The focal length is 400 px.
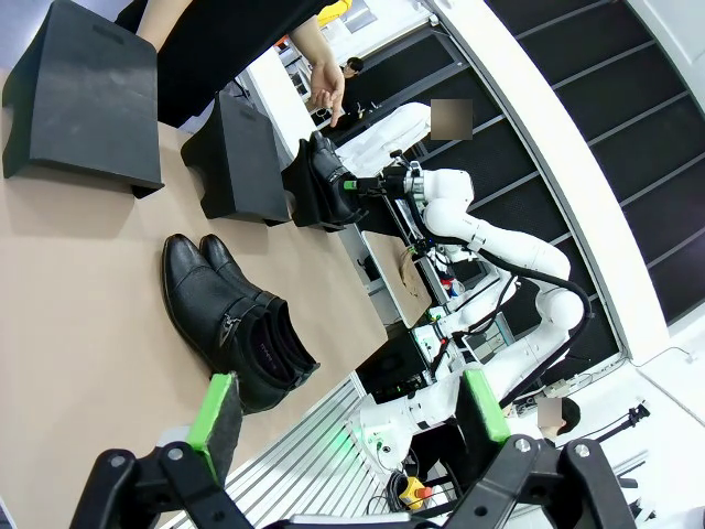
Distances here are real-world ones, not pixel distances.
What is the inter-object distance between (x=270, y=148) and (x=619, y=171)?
4.470 m

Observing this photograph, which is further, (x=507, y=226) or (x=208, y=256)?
(x=507, y=226)

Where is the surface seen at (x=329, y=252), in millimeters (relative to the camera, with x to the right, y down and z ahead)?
(-65, -52, 1172)

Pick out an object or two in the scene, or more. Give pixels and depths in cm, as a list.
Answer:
- worktop (66, 364): 31.7 cm

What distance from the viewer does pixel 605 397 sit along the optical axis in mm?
3646

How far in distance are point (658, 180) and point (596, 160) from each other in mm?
830

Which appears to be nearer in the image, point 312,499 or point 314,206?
point 312,499

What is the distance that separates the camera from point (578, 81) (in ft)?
12.431

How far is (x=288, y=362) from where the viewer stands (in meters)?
0.532

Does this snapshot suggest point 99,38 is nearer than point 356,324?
Yes

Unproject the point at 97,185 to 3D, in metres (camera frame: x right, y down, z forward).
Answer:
(-0.343, -0.114, 0.455)

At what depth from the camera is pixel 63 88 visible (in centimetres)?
33.5

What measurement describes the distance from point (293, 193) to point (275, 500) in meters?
0.760

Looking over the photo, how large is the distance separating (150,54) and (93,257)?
0.332 metres

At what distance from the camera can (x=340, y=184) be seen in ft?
3.442

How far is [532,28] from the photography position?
3871mm

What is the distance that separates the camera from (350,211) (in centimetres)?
107.5

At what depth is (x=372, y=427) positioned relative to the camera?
107.7 cm
